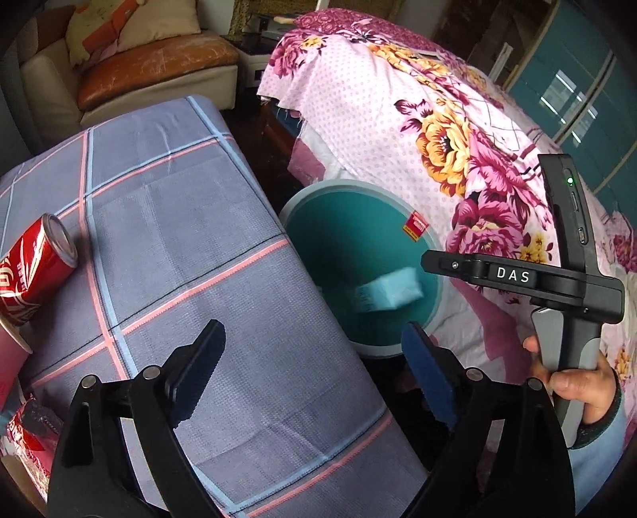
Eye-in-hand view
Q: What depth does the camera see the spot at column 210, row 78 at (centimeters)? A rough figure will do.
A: 67 cm.
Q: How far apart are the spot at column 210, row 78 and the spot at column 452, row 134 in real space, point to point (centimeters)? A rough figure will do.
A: 86 cm.
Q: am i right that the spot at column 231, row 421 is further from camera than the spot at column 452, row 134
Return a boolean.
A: False
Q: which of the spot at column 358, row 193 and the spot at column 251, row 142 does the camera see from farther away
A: The spot at column 251, row 142.
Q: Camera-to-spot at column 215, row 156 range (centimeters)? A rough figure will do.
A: 22 cm.
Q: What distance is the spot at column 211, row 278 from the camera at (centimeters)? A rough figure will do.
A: 17 cm.
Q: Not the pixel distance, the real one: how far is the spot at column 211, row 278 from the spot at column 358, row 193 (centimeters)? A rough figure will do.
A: 25 cm.
